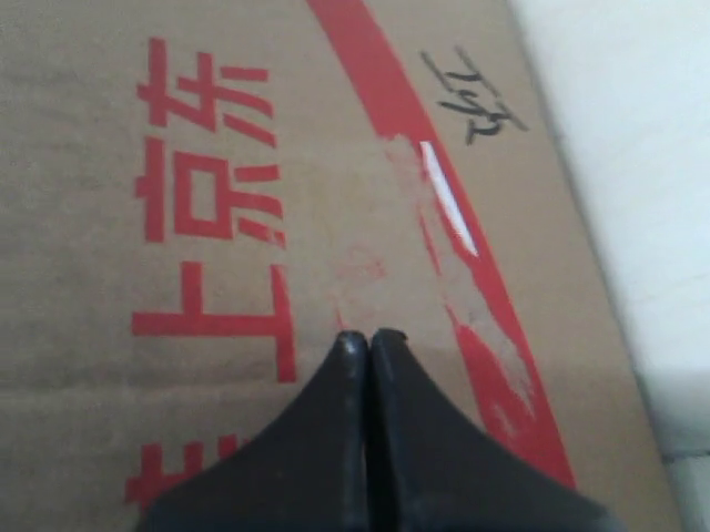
### How far is pixel (655, 182) from me, looking through this camera in inches?
~7.5 inches

### Depth to pixel (667, 307), please. (Unit: inches)
~7.2 inches

### From the camera, how far is pixel (658, 423) in inches?
~7.1 inches

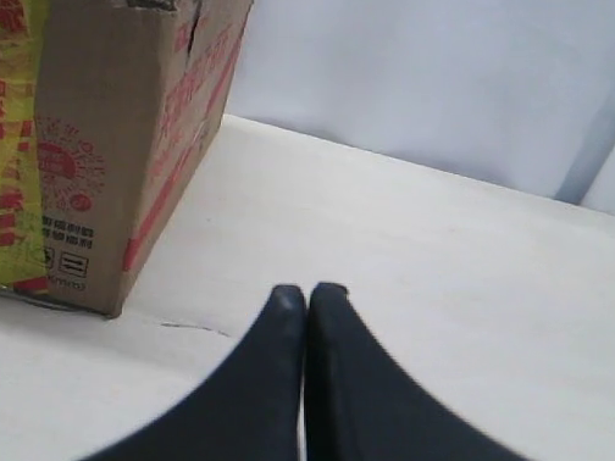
### How far is pixel (492, 225) from me, looking through this camera in inches?
~24.3 inches

### Depth to pixel (44, 256), please. (Unit: inches)
~14.2 inches

### From the camera, how far is pixel (177, 96) in inches?
~13.6 inches

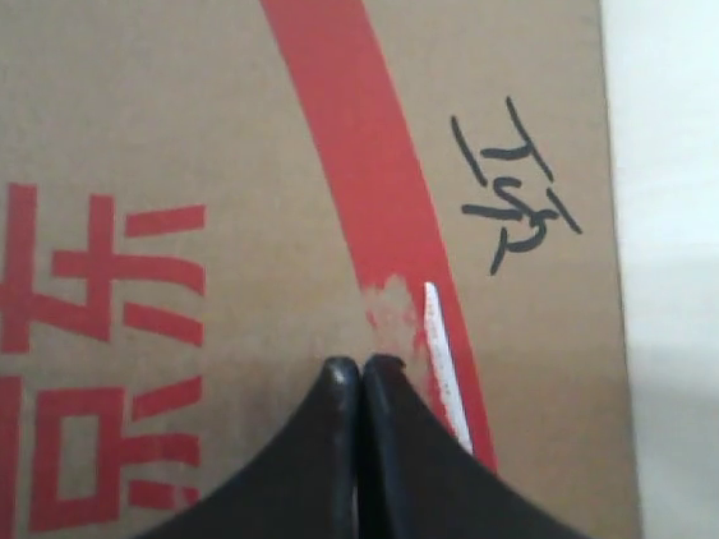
### How far is pixel (243, 349) from me, looking through this camera in inches?
~4.5 inches

### Depth to pixel (166, 119), please. (Unit: inches)
~4.4 inches

### From the camera, how far is pixel (187, 316) in inches?
~4.3 inches

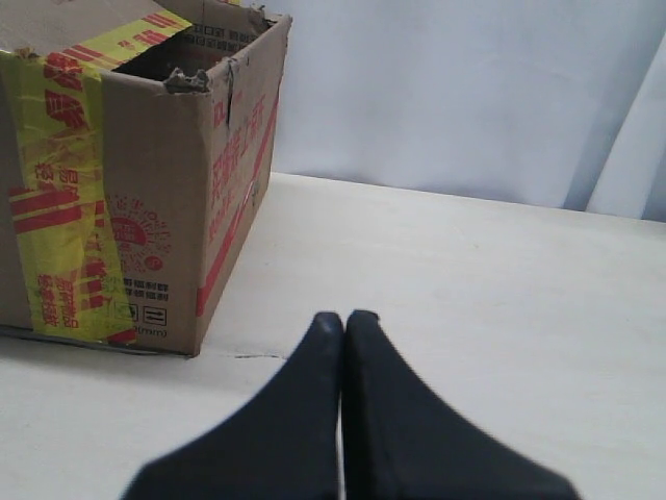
### How far is pixel (156, 284) from me, looking through this camera in inches?
~13.9 inches

### Depth to pixel (491, 35), please. (Unit: inches)
~23.7 inches

### From the camera, how far is pixel (454, 220) in inches?
~24.8 inches

